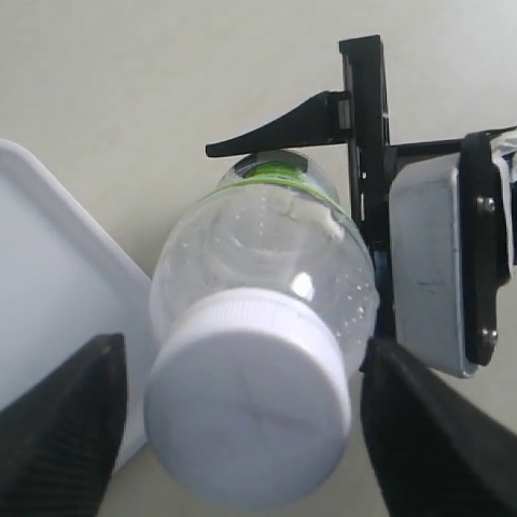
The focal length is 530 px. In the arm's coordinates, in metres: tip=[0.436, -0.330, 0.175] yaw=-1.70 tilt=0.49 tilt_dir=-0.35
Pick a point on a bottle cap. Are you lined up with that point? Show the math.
Bottle cap: at (247, 417)
Spot straight below the gripper: (252, 375)
Gap right in the picture ~ -0.005 m
Gap up in the picture ~ -0.004 m
Picture right, in the arm's axes = (cos(yaw), sin(yaw)) = (cos(-1.70), sin(-1.70)) = (-0.129, -0.992)
Picture up, in the arm's axes = (-sin(yaw), cos(yaw)) = (0.992, -0.129)
Move = gap right * picture right + gap up * picture up = -0.005 * (-0.129, -0.992) + (-0.004) * (0.992, -0.129) = (-0.003, 0.005) m
Target = tip + move = (0.436, -0.330) + (-0.003, 0.005) = (0.433, -0.325) m
Length of the move = sqrt((-0.003)**2 + 0.005**2) = 0.006 m
Lined up (within 0.02 m)? 0.006 < 0.02, so yes
